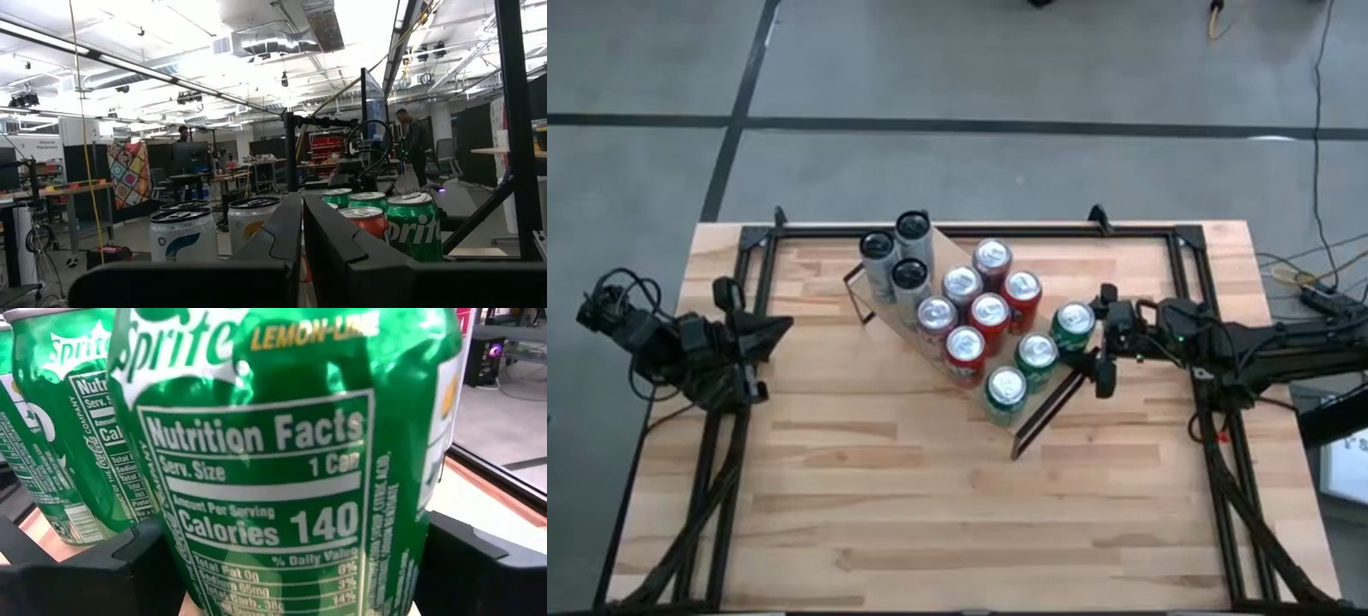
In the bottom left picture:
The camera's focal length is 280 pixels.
The distance between the lens and the green can near <282, 454> is 1.9 in.
In the tool frame, the up-or-down offset from the tool line to the green can near <282, 454> is 1.6 in up.
